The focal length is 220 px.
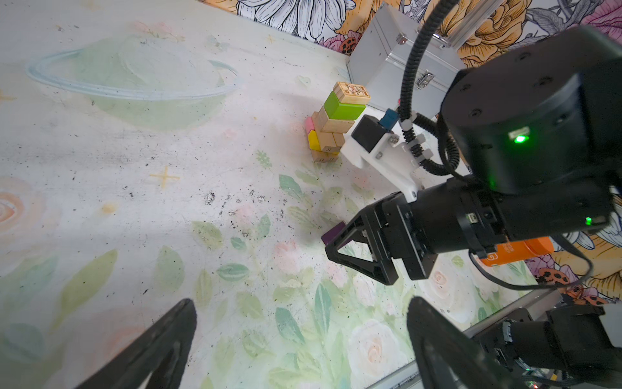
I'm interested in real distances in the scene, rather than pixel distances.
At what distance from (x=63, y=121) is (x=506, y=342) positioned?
724 mm

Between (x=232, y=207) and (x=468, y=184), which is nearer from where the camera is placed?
(x=468, y=184)

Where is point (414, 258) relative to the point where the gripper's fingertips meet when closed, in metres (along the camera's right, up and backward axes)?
(0.091, -0.003, -0.083)

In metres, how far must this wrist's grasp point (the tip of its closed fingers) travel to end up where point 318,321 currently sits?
0.213

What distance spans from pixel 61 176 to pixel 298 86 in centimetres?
41.4

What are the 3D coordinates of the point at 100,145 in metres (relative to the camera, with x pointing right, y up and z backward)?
(-0.246, 0.047, -0.265)

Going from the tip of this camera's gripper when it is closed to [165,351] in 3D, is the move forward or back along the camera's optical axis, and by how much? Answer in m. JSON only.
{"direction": "back", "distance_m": 0.018}

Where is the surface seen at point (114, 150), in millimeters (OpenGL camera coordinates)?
(-232, 42, -269)

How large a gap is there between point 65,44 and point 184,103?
0.165 meters

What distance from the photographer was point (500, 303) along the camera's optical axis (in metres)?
0.442

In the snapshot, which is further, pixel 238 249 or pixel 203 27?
pixel 203 27

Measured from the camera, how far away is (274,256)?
292 mm

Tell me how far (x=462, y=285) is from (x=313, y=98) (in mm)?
468

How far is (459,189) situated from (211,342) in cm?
26.8

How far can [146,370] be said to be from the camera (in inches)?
2.63

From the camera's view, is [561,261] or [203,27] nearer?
[203,27]

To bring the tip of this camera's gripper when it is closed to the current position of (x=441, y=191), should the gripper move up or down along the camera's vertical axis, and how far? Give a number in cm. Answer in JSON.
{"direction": "up", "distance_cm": 4.7}

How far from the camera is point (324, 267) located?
31.5 centimetres

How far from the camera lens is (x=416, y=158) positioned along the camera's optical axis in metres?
0.211

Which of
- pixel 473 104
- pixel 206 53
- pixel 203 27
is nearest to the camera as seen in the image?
pixel 473 104

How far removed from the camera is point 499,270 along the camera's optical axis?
1.613 feet

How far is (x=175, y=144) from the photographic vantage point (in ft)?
1.004

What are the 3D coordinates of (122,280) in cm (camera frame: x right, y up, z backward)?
(-17.9, -8.7, -21.7)

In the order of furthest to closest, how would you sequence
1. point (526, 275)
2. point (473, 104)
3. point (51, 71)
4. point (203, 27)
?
point (526, 275) > point (203, 27) > point (51, 71) > point (473, 104)

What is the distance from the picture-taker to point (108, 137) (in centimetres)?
27.3

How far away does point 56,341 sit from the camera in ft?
0.596

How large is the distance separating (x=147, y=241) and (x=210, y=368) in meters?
0.138
